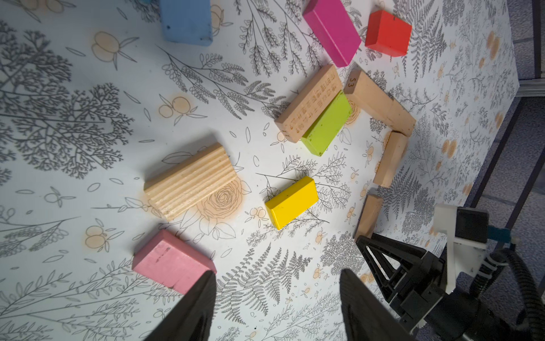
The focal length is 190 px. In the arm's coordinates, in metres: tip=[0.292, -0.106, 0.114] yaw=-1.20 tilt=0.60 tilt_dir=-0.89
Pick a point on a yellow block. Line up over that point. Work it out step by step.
Yellow block: pixel (291, 202)
Spot straight below the gripper: (217, 201)
Offset right in the picture ≈ 0.071 m
Offset up in the picture ≈ -0.013 m
Picture right, in the arm's axes = (cos(yaw), sin(yaw)) = (cos(-1.20), sin(-1.20)) = (0.362, -0.932)
Picture up, in the arm's axes = (-sin(yaw), cos(yaw)) = (0.932, 0.362)
Move = offset right · picture right + offset up · picture up = 0.071 · (0.362, -0.932) + (-0.013) · (0.932, 0.362) = (0.014, -0.071) m
Target = tip + move = (0.292, -0.106) + (0.014, -0.071) = (0.306, -0.177) m
Length of the move = √(0.014² + (-0.071)²) = 0.072 m
Lined up to begin with (within 0.02 m)? 0.072 ≥ 0.02, so no
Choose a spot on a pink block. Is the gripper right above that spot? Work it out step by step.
Pink block: pixel (171, 263)
Spot straight below the gripper: (217, 201)
Offset right in the picture ≈ -0.043 m
Offset up in the picture ≈ -0.033 m
Picture right, in the arm's axes = (cos(yaw), sin(yaw)) = (cos(-1.20), sin(-1.20)) = (0.362, -0.932)
Picture up, in the arm's axes = (-sin(yaw), cos(yaw)) = (0.932, 0.362)
Move = offset right · picture right + offset up · picture up = -0.043 · (0.362, -0.932) + (-0.033) · (0.932, 0.362) = (-0.046, 0.028) m
Target = tip + move = (0.292, -0.106) + (-0.046, 0.028) = (0.246, -0.078) m
Length of the move = √((-0.046)² + 0.028²) = 0.054 m
Lined up (within 0.02 m)? 0.054 ≥ 0.02, so no
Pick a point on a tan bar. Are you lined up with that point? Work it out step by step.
Tan bar: pixel (381, 103)
Spot straight below the gripper: (217, 201)
Offset right in the picture ≈ 0.196 m
Offset up in the picture ≈ 0.079 m
Picture right, in the arm's axes = (cos(yaw), sin(yaw)) = (cos(-1.20), sin(-1.20)) = (0.362, -0.932)
Picture up, in the arm's axes = (-sin(yaw), cos(yaw)) = (0.932, 0.362)
Move = offset right · picture right + offset up · picture up = 0.196 · (0.362, -0.932) + 0.079 · (0.932, 0.362) = (0.145, -0.154) m
Target = tip + move = (0.292, -0.106) + (0.145, -0.154) = (0.437, -0.260) m
Length of the move = √(0.145² + (-0.154)²) = 0.212 m
Lined up (within 0.02 m)? 0.212 ≥ 0.02, so no
